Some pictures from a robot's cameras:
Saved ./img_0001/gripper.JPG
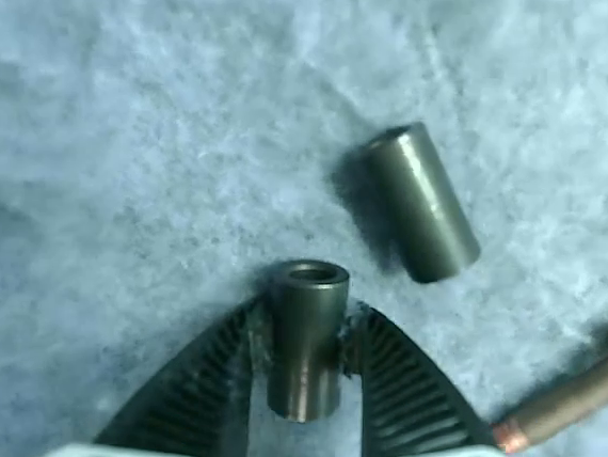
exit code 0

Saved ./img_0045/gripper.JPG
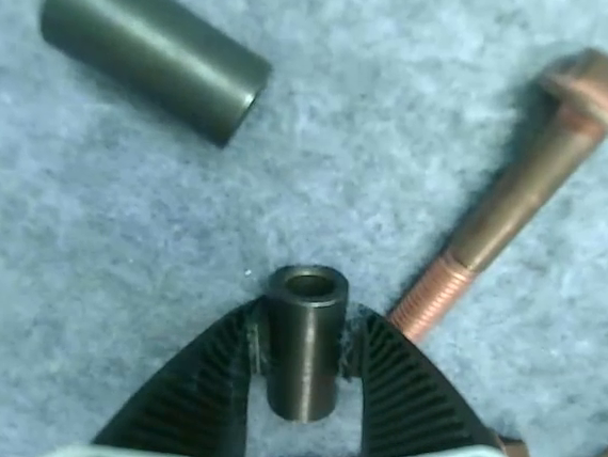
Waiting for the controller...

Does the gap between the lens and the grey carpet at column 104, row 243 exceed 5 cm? yes
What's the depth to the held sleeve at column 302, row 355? about 10.4 cm
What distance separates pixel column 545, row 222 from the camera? about 9.1 cm
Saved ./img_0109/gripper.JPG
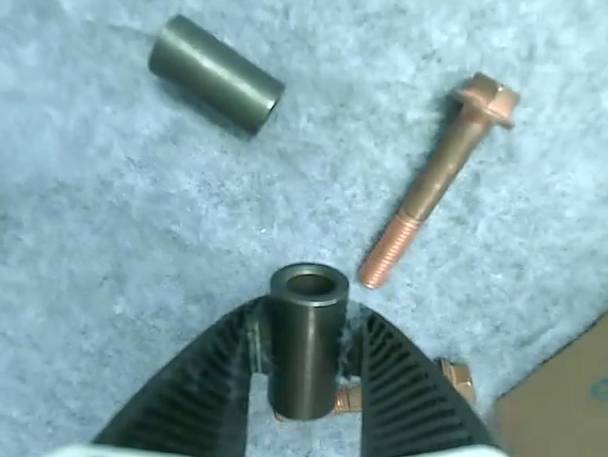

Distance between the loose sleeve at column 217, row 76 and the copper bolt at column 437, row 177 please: about 7.0 cm
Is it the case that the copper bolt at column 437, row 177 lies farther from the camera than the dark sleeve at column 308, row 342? yes
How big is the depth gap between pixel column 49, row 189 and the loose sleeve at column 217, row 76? about 3.2 cm
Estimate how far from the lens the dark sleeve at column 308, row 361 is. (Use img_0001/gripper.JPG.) about 10.8 cm
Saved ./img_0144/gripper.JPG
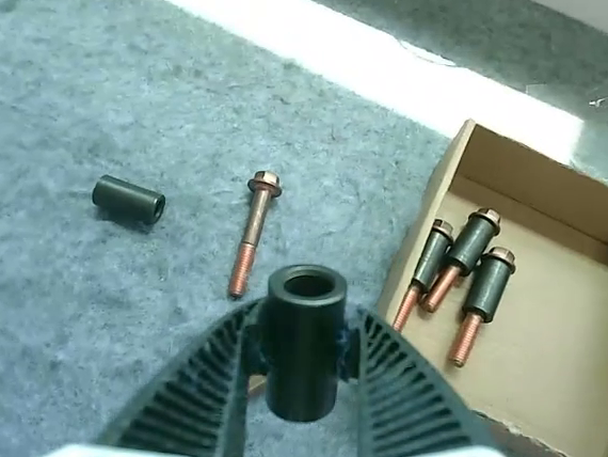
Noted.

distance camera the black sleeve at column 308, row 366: about 11.2 cm
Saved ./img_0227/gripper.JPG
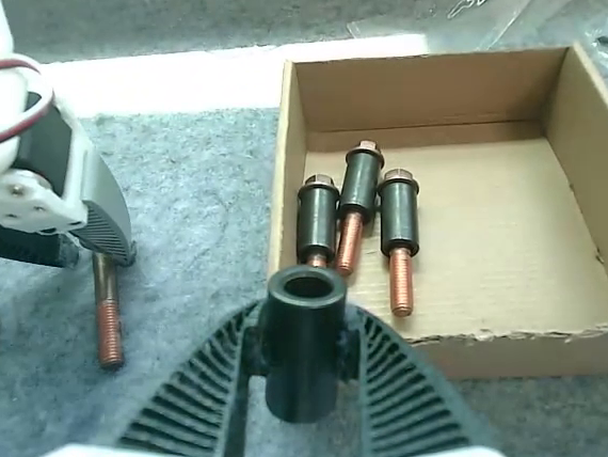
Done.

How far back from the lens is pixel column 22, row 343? about 22.5 cm
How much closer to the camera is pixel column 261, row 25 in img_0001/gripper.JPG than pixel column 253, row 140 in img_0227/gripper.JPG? 18.7 cm
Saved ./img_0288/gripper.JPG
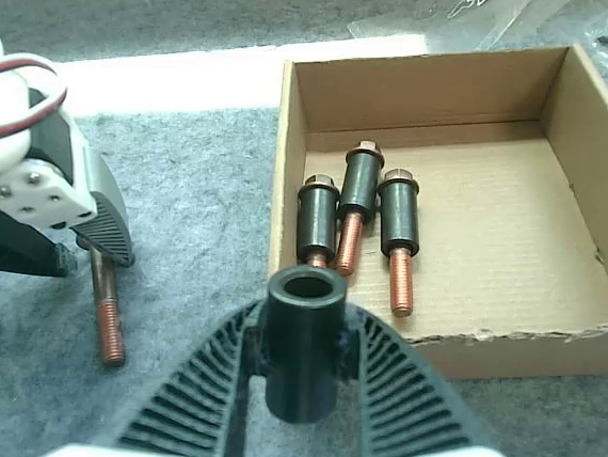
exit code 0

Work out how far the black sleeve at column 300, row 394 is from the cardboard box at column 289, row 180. about 11.8 cm
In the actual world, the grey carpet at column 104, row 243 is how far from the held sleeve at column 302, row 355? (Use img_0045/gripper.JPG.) about 4.8 cm
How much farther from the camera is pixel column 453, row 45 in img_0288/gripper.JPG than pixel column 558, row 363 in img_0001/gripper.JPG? 19.6 cm
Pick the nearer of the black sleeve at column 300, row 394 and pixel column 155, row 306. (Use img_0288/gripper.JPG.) the black sleeve at column 300, row 394
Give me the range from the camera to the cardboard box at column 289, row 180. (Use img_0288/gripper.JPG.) about 21.5 cm
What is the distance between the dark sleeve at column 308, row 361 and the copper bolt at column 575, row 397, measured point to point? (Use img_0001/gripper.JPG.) about 7.2 cm
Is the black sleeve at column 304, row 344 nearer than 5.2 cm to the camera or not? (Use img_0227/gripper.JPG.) no
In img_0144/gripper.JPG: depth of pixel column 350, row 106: about 33.6 cm
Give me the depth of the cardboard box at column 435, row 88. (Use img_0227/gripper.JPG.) about 26.1 cm
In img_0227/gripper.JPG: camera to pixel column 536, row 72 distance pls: about 25.1 cm
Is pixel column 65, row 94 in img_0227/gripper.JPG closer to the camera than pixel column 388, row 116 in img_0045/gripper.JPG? no
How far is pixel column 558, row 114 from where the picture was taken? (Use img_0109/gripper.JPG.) about 14.4 cm
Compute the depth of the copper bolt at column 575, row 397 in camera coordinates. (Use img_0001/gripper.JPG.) about 12.2 cm
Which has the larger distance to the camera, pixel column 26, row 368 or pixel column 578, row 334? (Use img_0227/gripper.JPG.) pixel column 26, row 368
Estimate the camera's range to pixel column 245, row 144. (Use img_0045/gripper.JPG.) about 8.9 cm
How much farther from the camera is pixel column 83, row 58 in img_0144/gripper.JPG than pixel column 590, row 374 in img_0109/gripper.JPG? 16.6 cm
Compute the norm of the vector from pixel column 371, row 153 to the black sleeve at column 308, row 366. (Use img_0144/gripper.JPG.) about 23.0 cm
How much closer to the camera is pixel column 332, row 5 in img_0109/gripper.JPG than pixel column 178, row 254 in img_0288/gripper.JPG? 10.9 cm
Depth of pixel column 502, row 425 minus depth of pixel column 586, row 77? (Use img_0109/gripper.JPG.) about 3.5 cm
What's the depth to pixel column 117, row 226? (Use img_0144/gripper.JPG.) about 27.8 cm
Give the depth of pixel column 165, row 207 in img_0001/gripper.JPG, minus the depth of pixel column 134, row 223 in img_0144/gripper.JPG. -16.8 cm
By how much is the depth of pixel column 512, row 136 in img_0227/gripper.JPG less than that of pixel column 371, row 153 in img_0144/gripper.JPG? 5.0 cm
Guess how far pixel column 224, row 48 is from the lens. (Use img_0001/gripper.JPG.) about 10.5 cm
